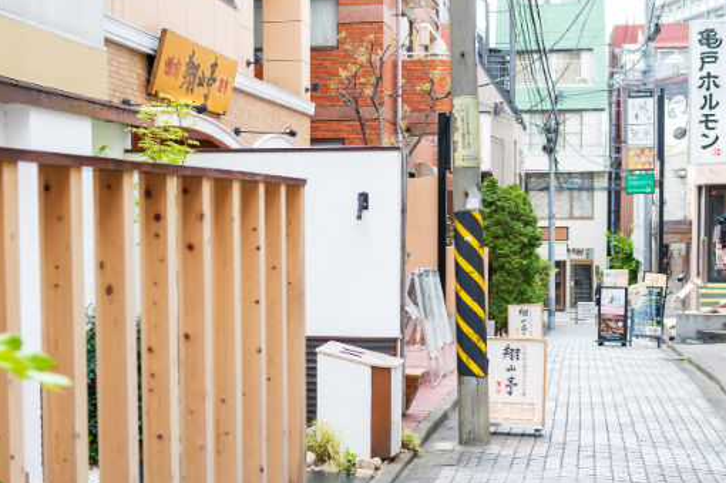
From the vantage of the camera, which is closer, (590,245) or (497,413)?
(497,413)

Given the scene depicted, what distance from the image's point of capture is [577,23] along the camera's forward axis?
5624 cm

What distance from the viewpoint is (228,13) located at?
14.4 metres

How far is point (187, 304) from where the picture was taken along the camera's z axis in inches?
203

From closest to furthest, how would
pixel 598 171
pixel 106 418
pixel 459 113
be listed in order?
pixel 106 418 < pixel 459 113 < pixel 598 171

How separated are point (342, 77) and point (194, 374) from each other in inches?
821

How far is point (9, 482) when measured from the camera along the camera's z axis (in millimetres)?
3456

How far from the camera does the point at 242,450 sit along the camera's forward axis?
5.76 metres

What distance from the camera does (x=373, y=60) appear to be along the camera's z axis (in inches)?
989

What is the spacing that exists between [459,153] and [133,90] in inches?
160

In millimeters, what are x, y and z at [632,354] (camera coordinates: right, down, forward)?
(5868, 2452, 21156)

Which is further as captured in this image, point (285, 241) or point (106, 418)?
point (285, 241)

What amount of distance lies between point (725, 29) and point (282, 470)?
12.7 meters

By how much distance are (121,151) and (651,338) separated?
1755 centimetres

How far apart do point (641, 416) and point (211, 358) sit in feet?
26.6

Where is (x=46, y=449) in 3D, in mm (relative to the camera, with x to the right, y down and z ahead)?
(-1294, 849, 3900)

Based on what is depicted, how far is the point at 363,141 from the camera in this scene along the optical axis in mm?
25690

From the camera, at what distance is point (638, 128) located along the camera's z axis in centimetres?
3269

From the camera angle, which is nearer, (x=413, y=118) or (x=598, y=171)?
(x=413, y=118)

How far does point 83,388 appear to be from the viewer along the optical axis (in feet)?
12.5

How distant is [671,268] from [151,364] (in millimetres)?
53600

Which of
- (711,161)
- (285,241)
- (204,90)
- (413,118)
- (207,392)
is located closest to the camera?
(207,392)

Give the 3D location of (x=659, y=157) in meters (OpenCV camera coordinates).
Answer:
(9.78, -2.76, 32.28)
